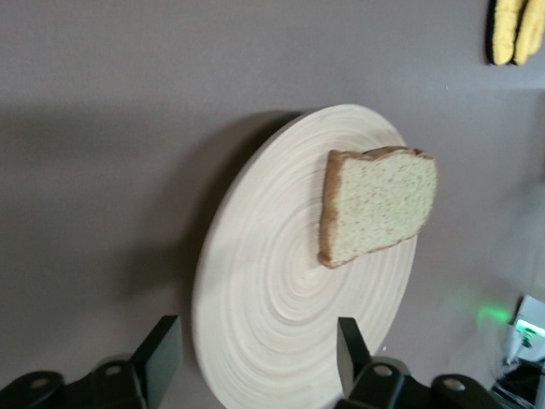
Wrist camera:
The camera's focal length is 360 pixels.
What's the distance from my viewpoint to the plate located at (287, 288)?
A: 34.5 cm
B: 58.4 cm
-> A: 34.5 cm
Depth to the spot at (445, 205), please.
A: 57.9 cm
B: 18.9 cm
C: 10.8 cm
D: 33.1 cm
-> A: 57.9 cm
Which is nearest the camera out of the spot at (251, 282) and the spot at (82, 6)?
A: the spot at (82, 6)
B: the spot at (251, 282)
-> A: the spot at (82, 6)
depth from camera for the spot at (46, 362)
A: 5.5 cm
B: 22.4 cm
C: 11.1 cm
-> B: 22.4 cm
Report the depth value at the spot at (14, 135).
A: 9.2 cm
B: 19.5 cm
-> B: 19.5 cm
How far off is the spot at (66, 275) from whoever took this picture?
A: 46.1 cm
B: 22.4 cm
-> B: 22.4 cm
